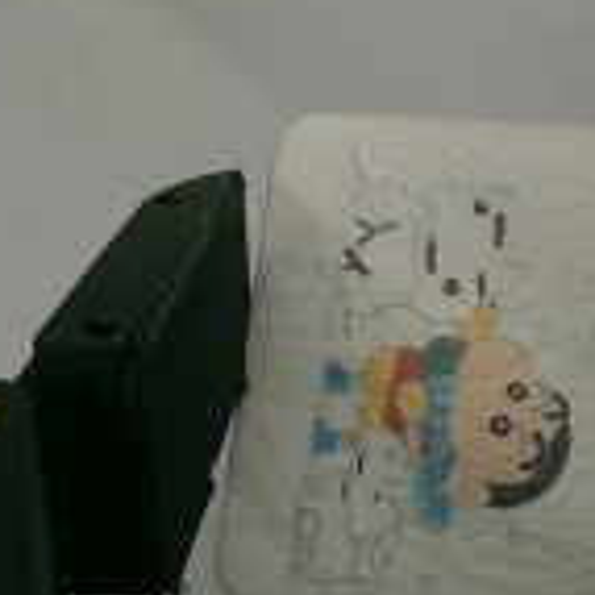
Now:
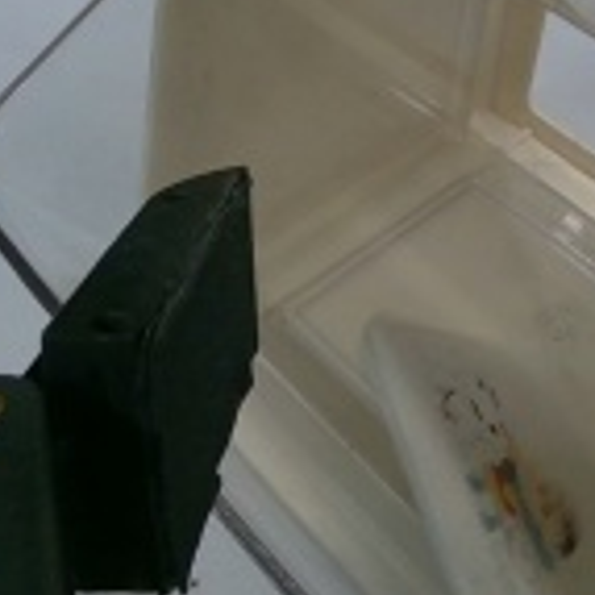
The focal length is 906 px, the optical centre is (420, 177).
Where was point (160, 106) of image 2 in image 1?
out of view
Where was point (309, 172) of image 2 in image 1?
out of view
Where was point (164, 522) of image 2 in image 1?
on the gripper
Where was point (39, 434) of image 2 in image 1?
on the gripper
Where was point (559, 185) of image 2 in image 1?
out of view
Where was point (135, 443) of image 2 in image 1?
on the gripper
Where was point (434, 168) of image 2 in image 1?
out of view
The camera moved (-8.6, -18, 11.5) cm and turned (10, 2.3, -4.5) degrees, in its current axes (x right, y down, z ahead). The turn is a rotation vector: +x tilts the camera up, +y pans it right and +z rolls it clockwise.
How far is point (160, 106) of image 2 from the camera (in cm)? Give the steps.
In image 1: out of view, so can't triangulate
Depth by eye ~ 17.1 cm
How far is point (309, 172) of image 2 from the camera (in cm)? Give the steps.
In image 1: out of view, so can't triangulate
Depth by eye ~ 22.3 cm
